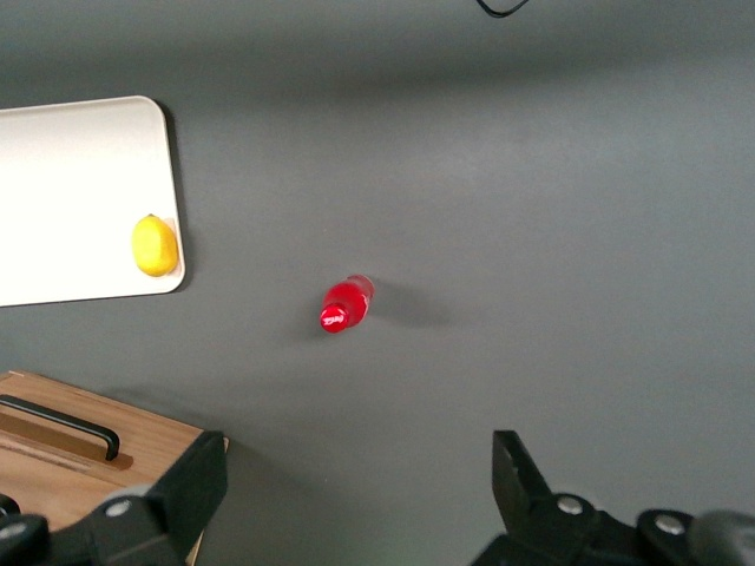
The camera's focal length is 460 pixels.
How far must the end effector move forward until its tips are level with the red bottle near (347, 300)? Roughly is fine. 13 in
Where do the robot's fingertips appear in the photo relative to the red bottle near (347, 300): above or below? Below
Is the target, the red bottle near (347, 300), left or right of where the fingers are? Left
